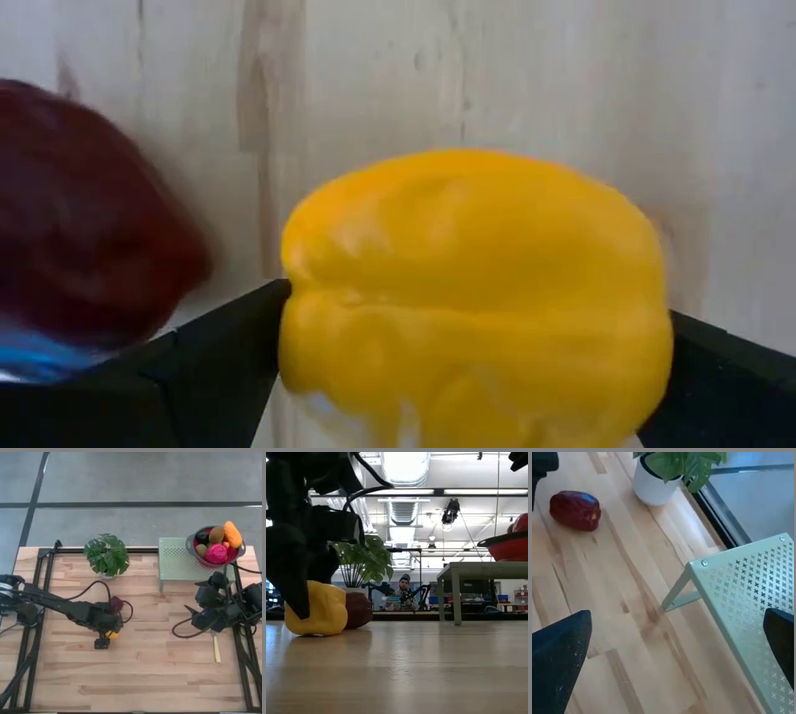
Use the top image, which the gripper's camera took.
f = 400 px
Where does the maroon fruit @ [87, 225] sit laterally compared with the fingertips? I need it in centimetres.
8.6 centimetres to the left
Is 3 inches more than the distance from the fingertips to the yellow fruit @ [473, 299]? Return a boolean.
True
